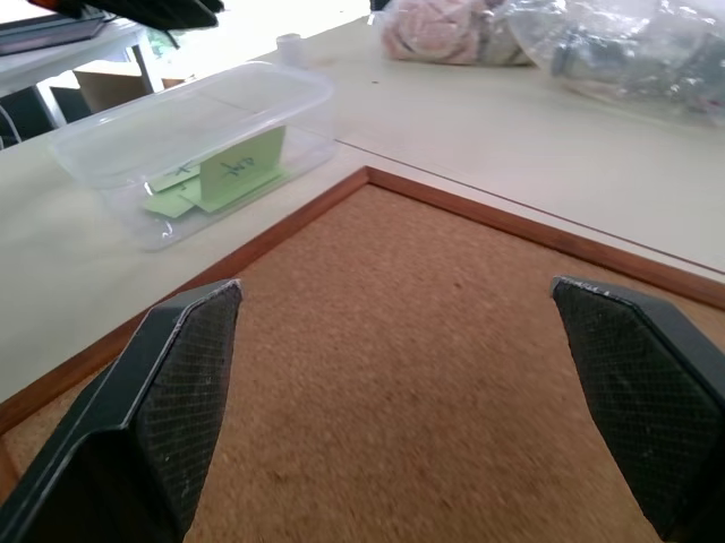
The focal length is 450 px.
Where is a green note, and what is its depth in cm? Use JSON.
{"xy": [250, 161], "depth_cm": 33.9}
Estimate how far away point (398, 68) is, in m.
0.56
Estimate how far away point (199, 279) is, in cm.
26.9
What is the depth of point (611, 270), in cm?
23.9
